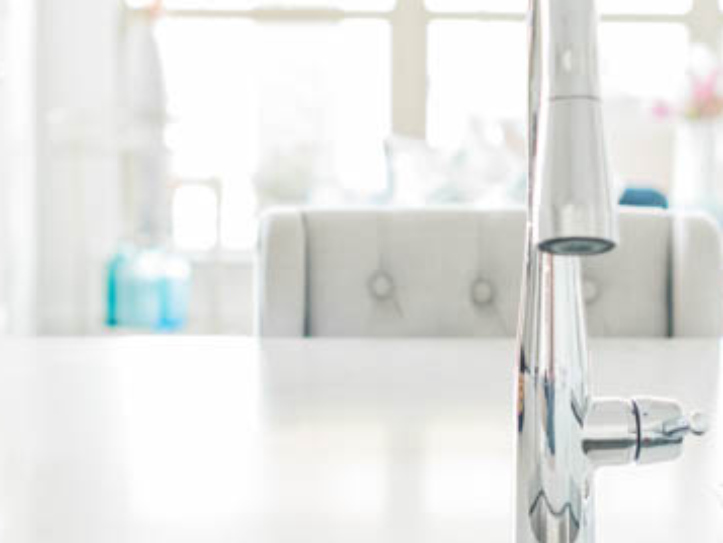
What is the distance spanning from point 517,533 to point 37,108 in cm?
587

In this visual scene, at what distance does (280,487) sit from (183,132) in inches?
225

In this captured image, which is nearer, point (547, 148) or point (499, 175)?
point (547, 148)

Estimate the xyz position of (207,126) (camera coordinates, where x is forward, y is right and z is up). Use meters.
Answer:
(7.00, -0.49, 0.46)

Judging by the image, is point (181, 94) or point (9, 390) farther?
point (181, 94)

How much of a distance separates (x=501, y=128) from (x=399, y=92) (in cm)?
99

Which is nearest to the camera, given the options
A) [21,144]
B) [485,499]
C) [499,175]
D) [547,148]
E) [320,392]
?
[547,148]

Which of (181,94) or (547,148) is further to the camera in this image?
(181,94)

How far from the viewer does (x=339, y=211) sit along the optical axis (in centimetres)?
228

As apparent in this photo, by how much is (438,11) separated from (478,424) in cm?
557

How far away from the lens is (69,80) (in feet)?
22.7

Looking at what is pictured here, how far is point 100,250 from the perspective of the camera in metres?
6.88

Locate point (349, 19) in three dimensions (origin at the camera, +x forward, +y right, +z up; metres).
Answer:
(7.00, -0.04, 0.81)

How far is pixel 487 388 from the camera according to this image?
1684 mm

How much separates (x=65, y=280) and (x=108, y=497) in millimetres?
5635

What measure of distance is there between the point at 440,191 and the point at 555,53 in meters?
4.33

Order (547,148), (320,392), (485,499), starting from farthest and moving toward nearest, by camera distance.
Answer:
(320,392), (485,499), (547,148)

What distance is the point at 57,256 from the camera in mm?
6870

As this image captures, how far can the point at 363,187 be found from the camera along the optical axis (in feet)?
22.6

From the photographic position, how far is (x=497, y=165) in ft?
18.1

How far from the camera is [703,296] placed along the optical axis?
2.24 metres

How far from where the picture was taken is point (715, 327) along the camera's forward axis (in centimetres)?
223

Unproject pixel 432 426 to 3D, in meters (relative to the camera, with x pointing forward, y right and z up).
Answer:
(1.52, 0.05, -0.11)
